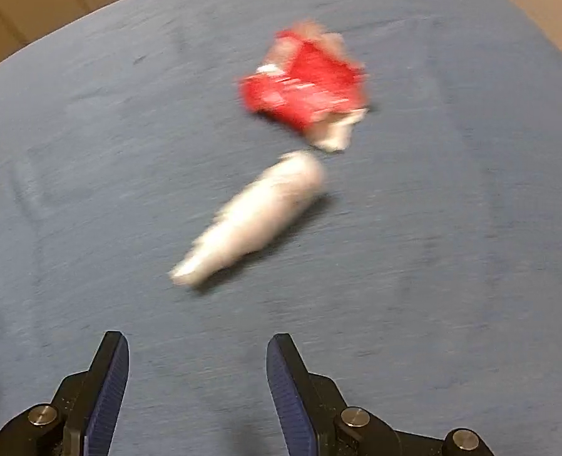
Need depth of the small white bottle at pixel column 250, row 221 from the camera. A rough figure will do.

It's 8 inches away.

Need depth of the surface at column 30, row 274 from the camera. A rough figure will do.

It's 10 inches away.

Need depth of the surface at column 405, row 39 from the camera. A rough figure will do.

It's 12 inches away.

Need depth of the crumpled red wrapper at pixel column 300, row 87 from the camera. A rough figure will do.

It's 10 inches away.

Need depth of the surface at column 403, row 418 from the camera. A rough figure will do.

It's 7 inches away.

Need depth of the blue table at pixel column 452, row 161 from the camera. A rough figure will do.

It's 9 inches away.

